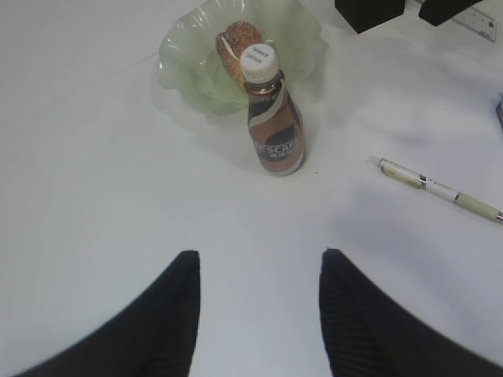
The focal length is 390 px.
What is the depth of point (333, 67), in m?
0.523
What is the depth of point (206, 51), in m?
0.567
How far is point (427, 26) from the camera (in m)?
0.523
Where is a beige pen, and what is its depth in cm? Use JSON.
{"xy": [390, 169], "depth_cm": 42.3}
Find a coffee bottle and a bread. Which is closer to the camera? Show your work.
Coffee bottle: at (275, 118), depth ≈ 36.9 cm
Bread: at (241, 34), depth ≈ 49.3 cm
Depths: 36.9 < 49.3
Closer: coffee bottle
